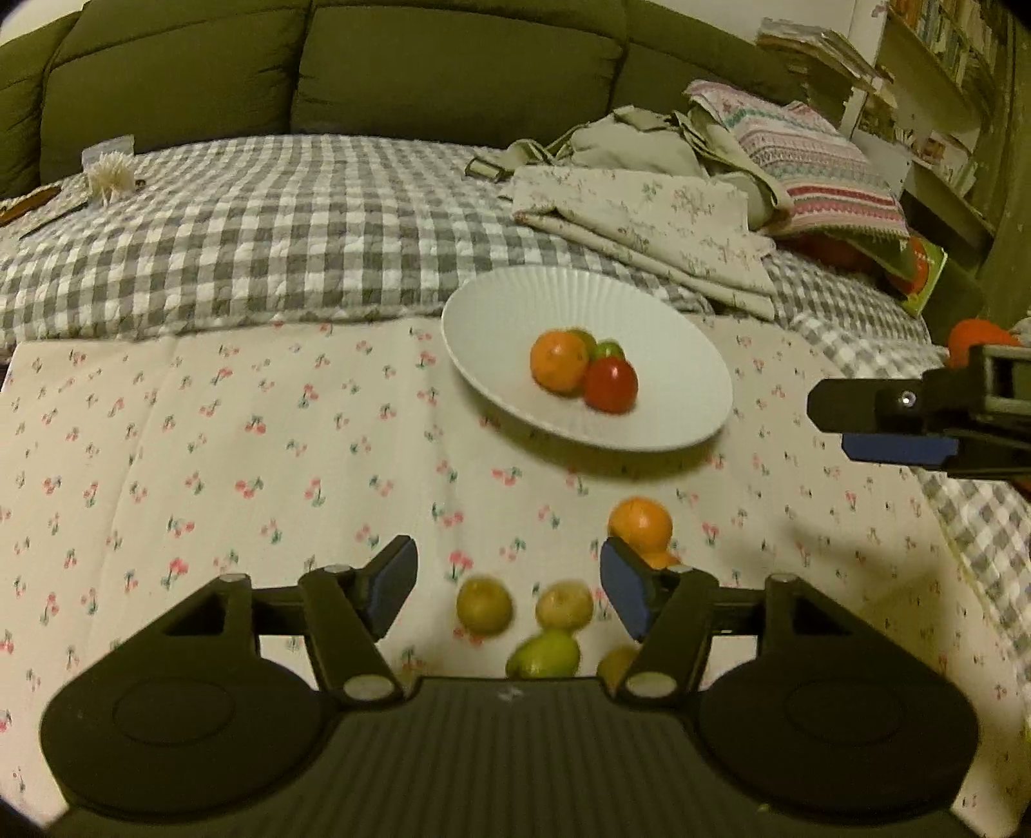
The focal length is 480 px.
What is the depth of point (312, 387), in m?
0.300
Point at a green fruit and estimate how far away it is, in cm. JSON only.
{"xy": [553, 653], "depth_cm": 18.5}
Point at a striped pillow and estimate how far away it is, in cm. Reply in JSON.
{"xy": [836, 190], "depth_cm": 51.0}
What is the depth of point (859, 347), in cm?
40.3
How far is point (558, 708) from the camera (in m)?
0.056
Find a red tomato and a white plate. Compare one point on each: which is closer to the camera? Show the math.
Red tomato: at (610, 382), depth ≈ 30.4 cm
White plate: at (491, 321), depth ≈ 34.9 cm
Comparison: 30.4 < 34.9
Closer: red tomato
